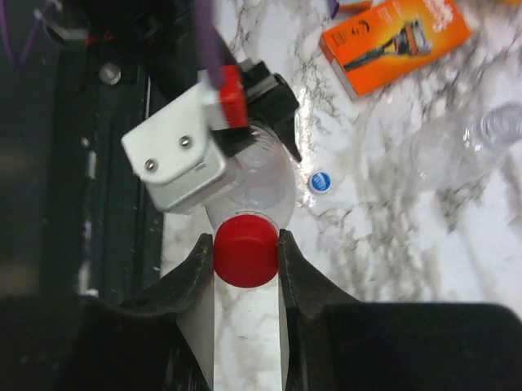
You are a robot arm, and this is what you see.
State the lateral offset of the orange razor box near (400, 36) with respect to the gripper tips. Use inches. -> right: 7.5
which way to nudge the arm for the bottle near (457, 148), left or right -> right
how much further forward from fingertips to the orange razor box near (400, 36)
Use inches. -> 13.9
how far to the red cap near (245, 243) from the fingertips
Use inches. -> 0.9
